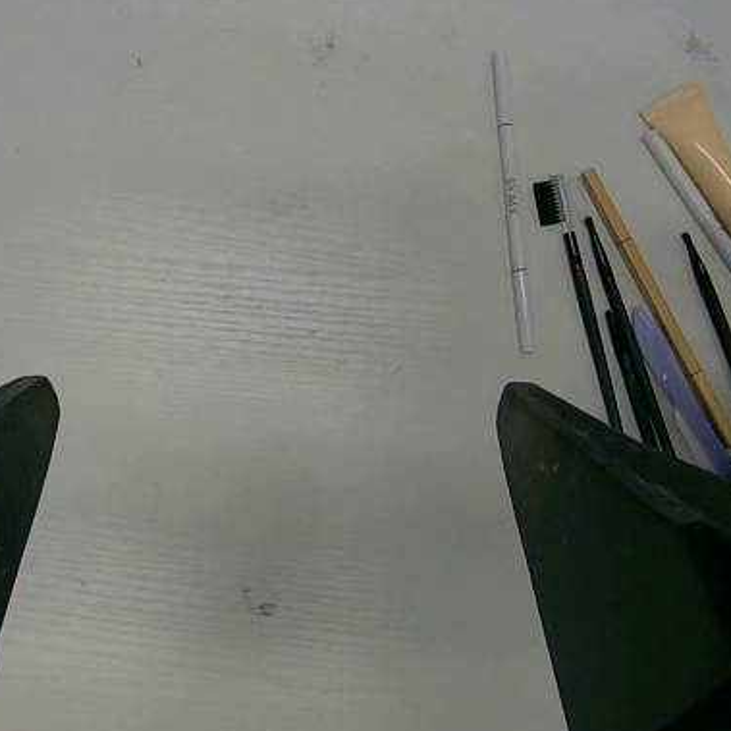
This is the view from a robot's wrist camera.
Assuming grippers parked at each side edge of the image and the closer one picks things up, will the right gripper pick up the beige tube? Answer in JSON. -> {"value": "yes"}
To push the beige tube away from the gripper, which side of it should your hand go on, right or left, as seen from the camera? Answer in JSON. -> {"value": "left"}
